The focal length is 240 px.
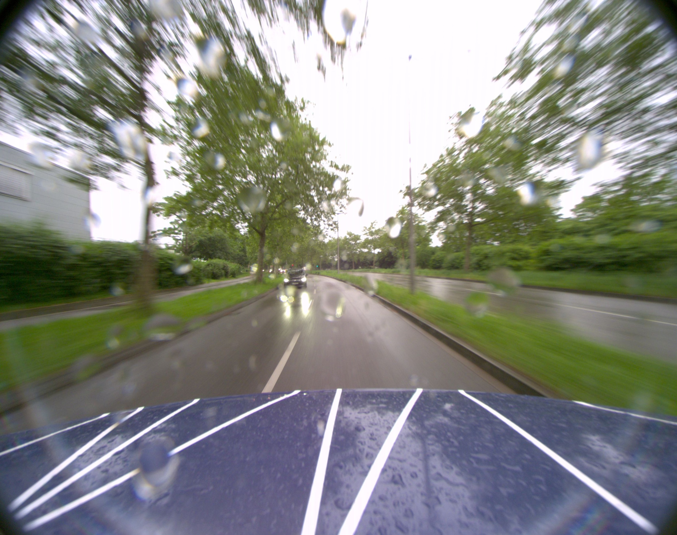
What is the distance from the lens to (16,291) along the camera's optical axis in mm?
9906

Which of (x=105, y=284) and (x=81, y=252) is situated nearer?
(x=81, y=252)

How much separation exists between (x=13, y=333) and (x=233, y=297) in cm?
652

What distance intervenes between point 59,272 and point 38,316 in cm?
276

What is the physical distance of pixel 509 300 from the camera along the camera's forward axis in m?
9.36

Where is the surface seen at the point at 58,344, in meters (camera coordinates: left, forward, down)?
(5.84, 4.94, 1.55)

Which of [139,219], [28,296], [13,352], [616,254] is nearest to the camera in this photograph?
[13,352]

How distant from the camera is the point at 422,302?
725 cm

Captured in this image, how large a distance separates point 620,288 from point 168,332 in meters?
15.4

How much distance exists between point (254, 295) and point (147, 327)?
7.05 m

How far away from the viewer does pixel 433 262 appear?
1659 inches

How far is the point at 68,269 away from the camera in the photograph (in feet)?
37.8

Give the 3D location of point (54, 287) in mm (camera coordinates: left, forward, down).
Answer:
(13050, 10875, 779)

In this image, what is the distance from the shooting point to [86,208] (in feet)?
69.2

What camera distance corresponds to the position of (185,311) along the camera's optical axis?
30.4ft

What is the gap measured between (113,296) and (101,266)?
1.82 metres

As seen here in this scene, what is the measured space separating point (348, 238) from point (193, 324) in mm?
64883

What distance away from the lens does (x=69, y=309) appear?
32.7 feet

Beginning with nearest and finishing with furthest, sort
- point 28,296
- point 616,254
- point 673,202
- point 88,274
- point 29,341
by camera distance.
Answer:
point 29,341, point 28,296, point 88,274, point 616,254, point 673,202

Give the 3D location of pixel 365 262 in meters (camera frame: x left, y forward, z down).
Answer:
(-8.53, 79.19, -2.67)

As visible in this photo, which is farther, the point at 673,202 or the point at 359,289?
the point at 673,202

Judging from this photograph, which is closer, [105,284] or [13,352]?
[13,352]

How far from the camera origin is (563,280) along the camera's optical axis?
1201 centimetres
